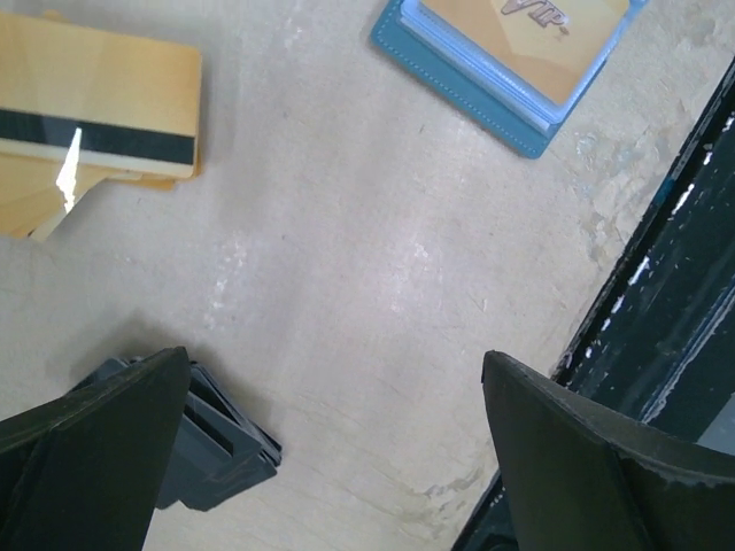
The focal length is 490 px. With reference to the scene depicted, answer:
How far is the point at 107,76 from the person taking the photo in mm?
198

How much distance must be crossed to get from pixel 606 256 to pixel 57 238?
11.70 inches

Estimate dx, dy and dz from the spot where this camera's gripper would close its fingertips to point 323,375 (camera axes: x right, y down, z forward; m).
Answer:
(-0.016, 0.034, 0.143)

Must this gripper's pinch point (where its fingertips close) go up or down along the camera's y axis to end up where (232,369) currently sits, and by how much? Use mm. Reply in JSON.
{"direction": "down", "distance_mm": 28}

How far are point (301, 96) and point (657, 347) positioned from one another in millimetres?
258

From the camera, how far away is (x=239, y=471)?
0.914 ft

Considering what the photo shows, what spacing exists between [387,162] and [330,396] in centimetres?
14.2

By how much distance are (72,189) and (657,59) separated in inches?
11.32

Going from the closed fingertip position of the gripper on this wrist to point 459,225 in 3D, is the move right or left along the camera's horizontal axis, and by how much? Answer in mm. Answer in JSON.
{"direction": "right", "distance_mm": 60}

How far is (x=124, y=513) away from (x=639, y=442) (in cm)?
10.4

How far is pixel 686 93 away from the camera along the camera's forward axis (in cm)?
25.8

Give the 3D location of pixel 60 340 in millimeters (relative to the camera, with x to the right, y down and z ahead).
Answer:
(-167, 35, 263)

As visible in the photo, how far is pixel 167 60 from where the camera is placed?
0.652 ft

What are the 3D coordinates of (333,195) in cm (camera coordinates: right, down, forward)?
(-1.8, -4.1, 25.4)

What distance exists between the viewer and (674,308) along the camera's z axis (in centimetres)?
29.7

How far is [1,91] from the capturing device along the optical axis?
0.20 metres

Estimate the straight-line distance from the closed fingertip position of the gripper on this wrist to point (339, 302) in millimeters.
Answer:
128

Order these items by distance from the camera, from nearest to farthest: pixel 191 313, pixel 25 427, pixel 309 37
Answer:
1. pixel 25 427
2. pixel 309 37
3. pixel 191 313

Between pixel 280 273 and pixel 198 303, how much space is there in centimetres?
4.8

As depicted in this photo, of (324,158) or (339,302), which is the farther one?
(339,302)

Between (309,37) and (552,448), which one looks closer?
(552,448)

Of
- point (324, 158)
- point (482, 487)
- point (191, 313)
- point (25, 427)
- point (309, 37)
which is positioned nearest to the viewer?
point (25, 427)

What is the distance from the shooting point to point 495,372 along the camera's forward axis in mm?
135

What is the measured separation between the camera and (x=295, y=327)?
27.7 cm

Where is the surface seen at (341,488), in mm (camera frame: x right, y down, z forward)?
(-17, 140, 322)

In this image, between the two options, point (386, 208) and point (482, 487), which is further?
point (482, 487)

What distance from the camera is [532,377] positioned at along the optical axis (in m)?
0.12
